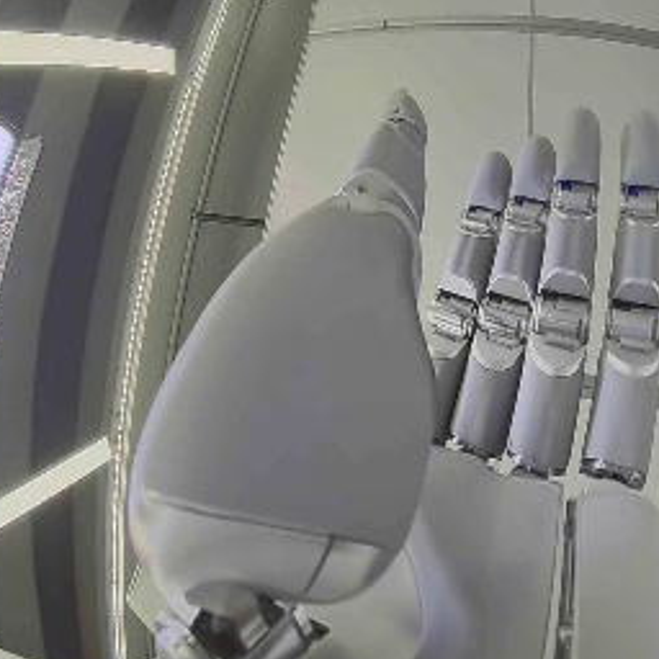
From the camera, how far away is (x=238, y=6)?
5.884ft

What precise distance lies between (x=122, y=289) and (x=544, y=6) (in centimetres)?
207.8

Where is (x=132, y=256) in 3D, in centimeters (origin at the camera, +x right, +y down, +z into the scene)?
(-103.8, -26.4, 168.0)

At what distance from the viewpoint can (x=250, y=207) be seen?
6.055ft

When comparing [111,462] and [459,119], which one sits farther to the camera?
[111,462]

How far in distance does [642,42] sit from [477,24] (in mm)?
517

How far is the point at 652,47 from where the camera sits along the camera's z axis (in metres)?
0.549

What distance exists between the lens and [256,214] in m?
1.819

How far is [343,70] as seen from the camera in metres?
1.101

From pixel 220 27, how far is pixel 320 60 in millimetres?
1069

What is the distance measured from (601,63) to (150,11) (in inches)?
96.86

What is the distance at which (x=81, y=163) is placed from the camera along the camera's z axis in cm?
171.3

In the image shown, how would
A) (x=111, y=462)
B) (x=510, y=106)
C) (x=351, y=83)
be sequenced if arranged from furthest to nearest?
(x=111, y=462)
(x=351, y=83)
(x=510, y=106)

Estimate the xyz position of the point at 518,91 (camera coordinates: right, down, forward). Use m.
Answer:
(0.533, -0.528, 0.787)

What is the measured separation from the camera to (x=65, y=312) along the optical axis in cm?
174.4

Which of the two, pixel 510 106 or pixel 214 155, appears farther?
pixel 214 155

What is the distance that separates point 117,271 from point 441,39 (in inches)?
70.47

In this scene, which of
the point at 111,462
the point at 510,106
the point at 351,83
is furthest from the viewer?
the point at 111,462

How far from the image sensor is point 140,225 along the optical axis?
1.681 metres

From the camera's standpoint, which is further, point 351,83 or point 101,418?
point 101,418

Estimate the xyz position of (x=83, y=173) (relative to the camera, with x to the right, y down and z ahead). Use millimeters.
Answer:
(-1488, -653, 1733)

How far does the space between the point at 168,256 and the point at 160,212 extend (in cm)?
23.3

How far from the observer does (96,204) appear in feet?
5.941
